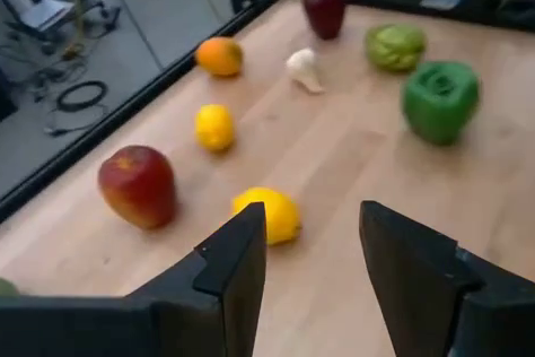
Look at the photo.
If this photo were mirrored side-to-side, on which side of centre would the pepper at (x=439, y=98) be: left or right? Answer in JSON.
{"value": "left"}
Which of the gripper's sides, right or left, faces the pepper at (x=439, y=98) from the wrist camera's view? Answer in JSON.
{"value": "right"}
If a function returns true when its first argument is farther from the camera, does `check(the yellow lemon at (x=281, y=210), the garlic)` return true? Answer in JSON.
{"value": "no"}
